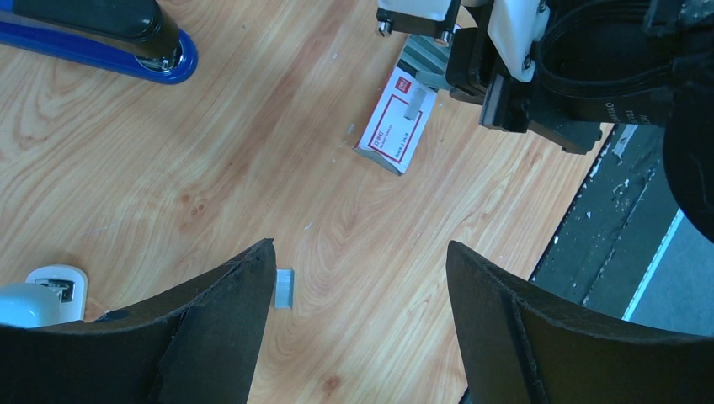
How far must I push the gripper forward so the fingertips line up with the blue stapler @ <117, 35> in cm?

~9.4 cm

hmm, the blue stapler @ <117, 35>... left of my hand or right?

left

